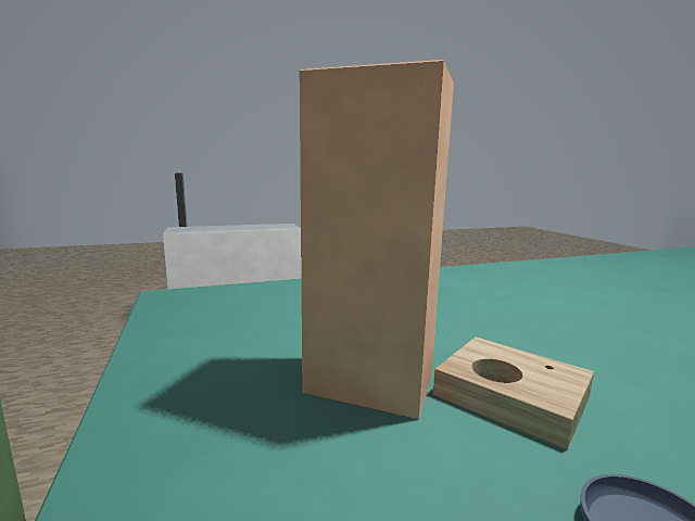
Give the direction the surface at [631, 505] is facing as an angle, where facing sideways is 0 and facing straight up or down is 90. 90 deg
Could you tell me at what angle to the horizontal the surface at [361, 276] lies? 90 deg
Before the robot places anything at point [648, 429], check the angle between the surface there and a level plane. 0 deg
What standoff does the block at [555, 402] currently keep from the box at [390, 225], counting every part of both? 0.5 cm
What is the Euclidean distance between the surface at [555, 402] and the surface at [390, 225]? 17.0 cm
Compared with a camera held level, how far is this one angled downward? 13 deg
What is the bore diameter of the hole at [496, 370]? 3.9 cm
